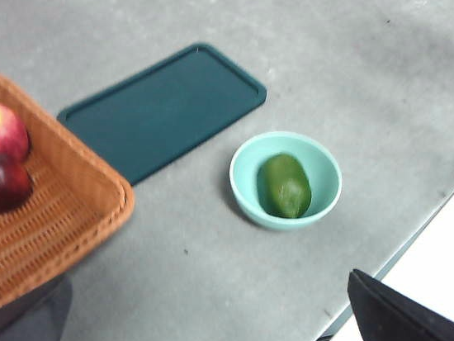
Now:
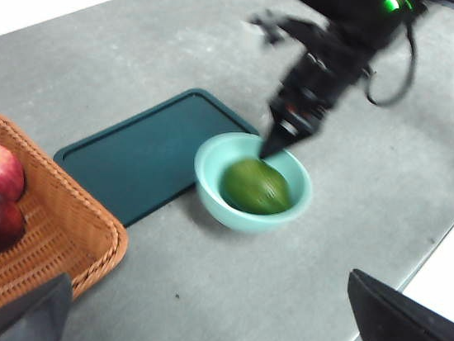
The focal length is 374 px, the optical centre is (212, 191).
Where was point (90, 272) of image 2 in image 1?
[99, 229]
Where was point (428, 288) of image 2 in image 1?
[437, 241]
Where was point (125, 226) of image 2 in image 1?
[132, 185]
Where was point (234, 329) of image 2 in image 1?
[242, 282]
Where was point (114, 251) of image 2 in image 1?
[121, 209]
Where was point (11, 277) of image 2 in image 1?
[22, 236]
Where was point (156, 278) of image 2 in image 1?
[164, 235]
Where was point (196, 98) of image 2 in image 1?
[201, 53]
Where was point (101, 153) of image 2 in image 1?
[105, 112]
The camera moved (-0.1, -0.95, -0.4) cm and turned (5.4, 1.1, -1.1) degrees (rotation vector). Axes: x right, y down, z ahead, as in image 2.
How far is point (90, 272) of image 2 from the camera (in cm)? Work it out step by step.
Match in image 1: (99, 229)
Lens distortion: small
With the camera's turn undone = (99, 229) rotated by (-5.4, -1.1, 1.1) degrees = (88, 263)
Parallax in y = 263 - 272 = -9 px, too small to triangulate
Estimated depth ~ 35.3 cm
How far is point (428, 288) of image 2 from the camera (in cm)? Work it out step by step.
Match in image 1: (437, 241)
Lens distortion: small
With the camera's turn undone = (437, 241) rotated by (-5.4, -1.1, 1.1) degrees = (430, 281)
Parallax in y = 281 - 288 = -7 px, too small to triangulate
Estimated depth ~ 42.5 cm
